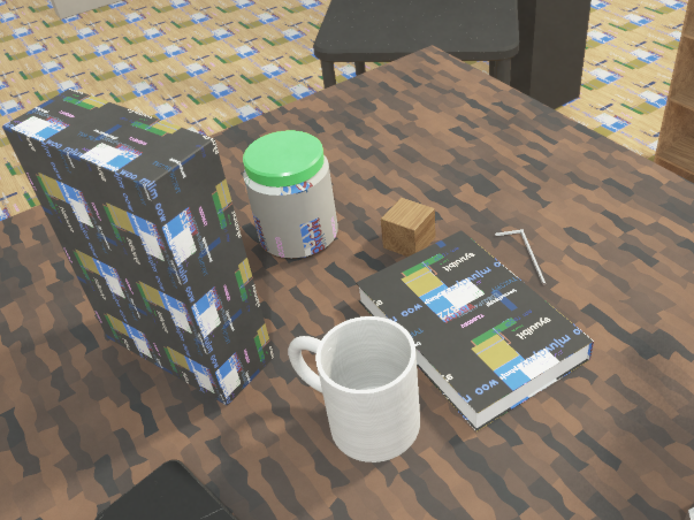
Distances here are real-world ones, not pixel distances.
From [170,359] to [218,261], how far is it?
0.124 meters

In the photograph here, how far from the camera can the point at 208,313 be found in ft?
1.729

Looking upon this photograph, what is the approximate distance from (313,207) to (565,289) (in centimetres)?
24.2

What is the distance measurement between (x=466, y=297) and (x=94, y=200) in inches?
11.97

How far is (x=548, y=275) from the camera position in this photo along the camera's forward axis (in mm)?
654

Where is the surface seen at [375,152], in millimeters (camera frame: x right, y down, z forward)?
(33, -124, 831)

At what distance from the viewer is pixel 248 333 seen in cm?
57.5

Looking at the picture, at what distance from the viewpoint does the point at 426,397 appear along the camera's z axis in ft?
1.869

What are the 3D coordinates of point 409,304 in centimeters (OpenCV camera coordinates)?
(5.3, 3.8, 61.4)

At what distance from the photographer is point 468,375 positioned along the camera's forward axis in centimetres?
55.1

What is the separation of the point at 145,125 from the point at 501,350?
31.2 cm

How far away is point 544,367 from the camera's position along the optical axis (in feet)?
1.798

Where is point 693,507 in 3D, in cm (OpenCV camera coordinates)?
(22.5, 16.2, 45.6)

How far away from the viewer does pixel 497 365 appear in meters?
0.555

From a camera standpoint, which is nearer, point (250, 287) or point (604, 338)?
point (250, 287)

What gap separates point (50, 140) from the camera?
0.489 meters

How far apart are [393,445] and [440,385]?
72 millimetres

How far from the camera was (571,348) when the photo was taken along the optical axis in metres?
0.559

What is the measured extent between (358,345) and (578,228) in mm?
285
